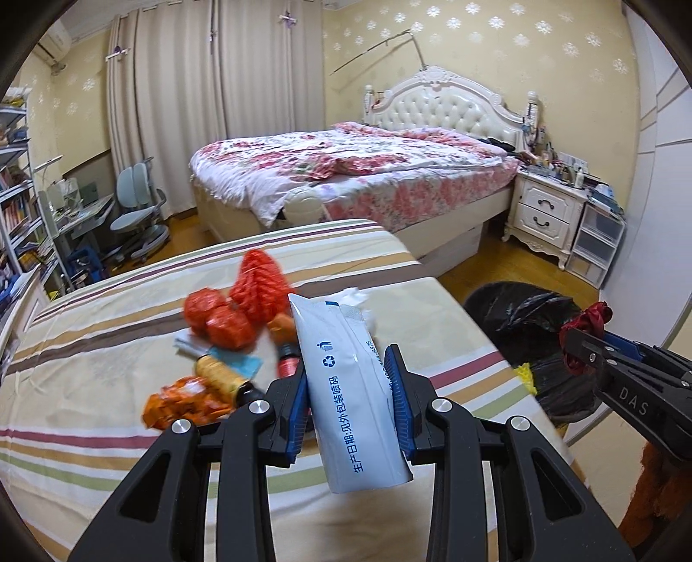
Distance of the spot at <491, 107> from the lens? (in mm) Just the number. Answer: 1590
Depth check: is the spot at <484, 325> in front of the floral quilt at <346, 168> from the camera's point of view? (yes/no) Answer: yes
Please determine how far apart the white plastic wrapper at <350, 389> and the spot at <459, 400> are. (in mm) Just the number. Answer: 125
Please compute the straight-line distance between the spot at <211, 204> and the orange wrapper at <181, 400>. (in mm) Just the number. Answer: 1712
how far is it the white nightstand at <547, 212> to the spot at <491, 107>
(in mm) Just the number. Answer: 1009
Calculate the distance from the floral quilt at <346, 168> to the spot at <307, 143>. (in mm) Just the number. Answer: 950
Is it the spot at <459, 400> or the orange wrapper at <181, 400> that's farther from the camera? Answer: spot at <459, 400>
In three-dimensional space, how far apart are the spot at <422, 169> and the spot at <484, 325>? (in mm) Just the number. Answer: 710
